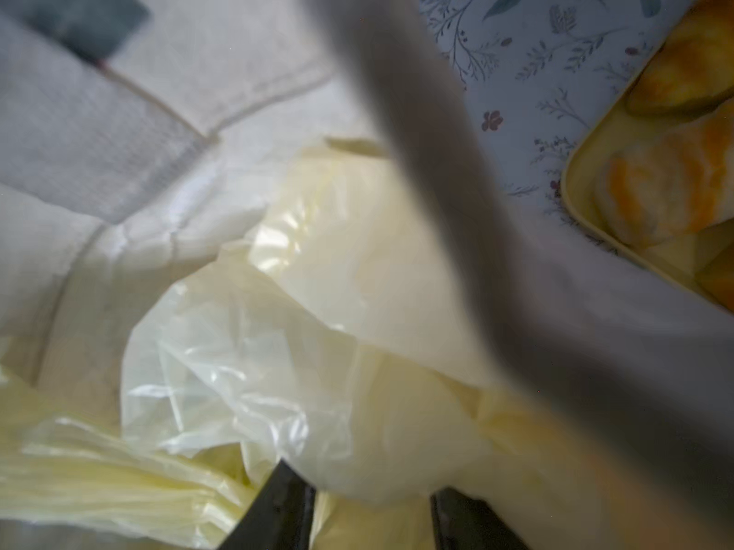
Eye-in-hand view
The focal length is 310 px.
Which is further into the scene, pixel [498, 54] or pixel [693, 213]?
a. pixel [498, 54]
b. pixel [693, 213]
a
What's the depth of pixel [80, 156] in this frame?
a. 6 cm
b. 4 cm
a
depth from camera for pixel [126, 207]
a. 4 cm
b. 7 cm
b
Which of these is closer to the viewer: pixel [499, 175] or pixel [655, 151]?
a. pixel [499, 175]
b. pixel [655, 151]
b
Find the distance between pixel [607, 238] and the camera.
a. 21 cm
b. 12 cm
a
Report the point-to-point distance between pixel [499, 175] and pixel [607, 238].
a. 9 cm
b. 4 cm
a
What's the distance between pixel [126, 207] and pixel [498, 54]?
a. 7 cm
b. 4 cm
c. 29 cm
d. 15 cm
c
need distance pixel [693, 213] to pixel [655, 151]
a. 12 cm
b. 4 cm
c. 2 cm
d. 7 cm
b
